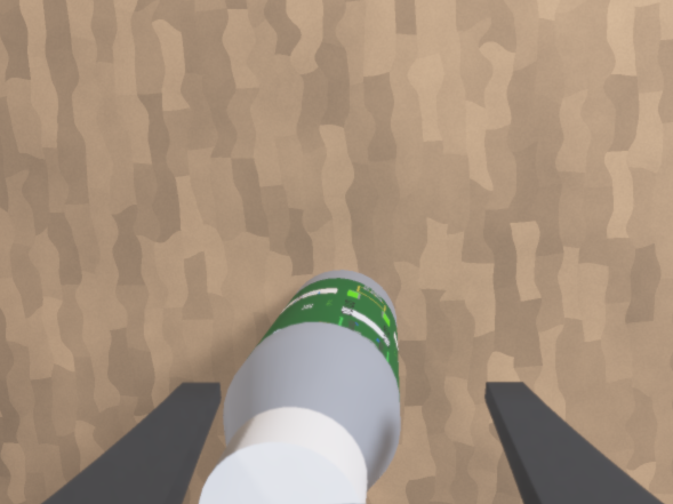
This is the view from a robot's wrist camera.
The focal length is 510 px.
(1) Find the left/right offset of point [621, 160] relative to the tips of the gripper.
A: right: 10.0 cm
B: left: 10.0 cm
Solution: A
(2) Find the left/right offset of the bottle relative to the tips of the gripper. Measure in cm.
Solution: Left: 0.8 cm.
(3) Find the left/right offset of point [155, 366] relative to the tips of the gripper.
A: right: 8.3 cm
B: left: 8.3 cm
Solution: B
